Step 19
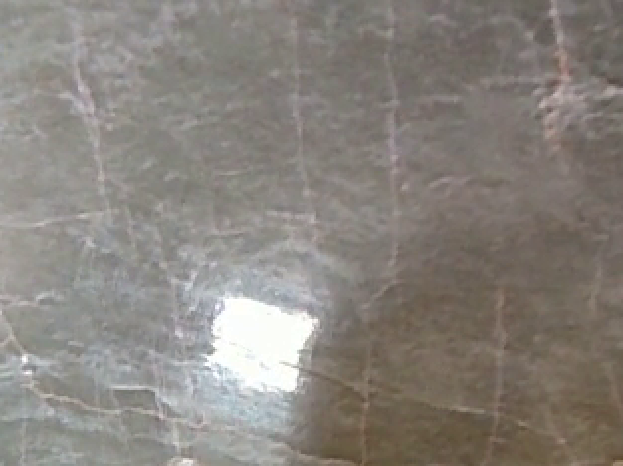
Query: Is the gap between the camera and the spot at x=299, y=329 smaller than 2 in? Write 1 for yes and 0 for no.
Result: 0
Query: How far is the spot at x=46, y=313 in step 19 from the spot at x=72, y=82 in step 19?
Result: 1.1 in
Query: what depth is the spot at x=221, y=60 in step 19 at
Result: 3.3 in
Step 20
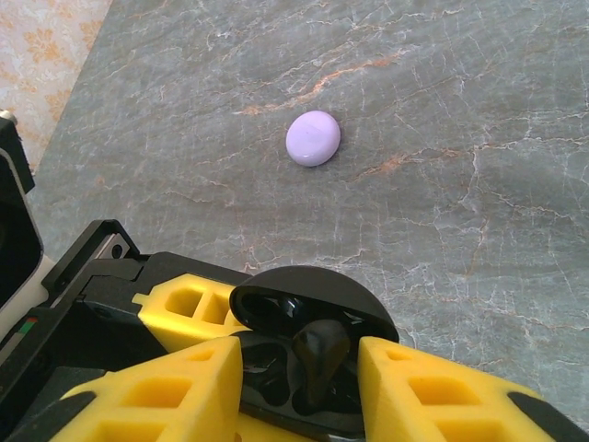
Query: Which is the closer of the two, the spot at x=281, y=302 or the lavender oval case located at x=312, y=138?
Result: the spot at x=281, y=302
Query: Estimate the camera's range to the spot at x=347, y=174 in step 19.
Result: 3.2 in
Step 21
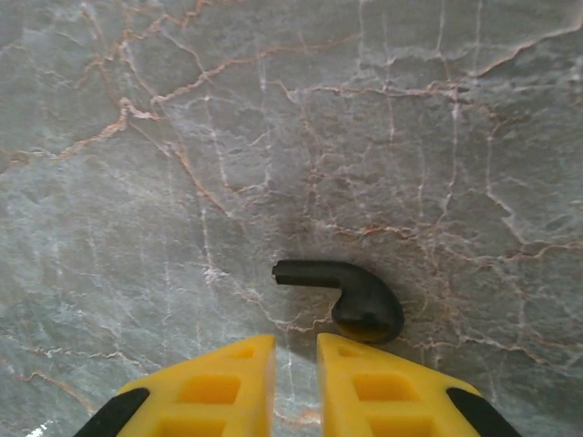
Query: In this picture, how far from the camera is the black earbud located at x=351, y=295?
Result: 3.1 in
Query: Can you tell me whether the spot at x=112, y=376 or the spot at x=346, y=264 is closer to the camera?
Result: the spot at x=346, y=264
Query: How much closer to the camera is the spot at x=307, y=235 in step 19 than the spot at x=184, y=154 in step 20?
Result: 12.6 in
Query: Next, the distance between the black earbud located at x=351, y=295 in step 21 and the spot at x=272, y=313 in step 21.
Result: 1.1 in
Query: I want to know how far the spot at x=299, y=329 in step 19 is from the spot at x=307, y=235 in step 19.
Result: 0.4 in
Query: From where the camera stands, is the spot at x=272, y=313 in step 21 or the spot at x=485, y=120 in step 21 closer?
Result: the spot at x=485, y=120 in step 21
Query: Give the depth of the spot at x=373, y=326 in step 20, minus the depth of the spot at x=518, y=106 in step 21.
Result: 1.2 in
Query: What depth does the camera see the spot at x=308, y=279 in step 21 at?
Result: 3.4 in
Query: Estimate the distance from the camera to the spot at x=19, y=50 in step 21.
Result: 4.5 in
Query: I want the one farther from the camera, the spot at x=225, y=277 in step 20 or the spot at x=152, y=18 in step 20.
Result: the spot at x=152, y=18 in step 20
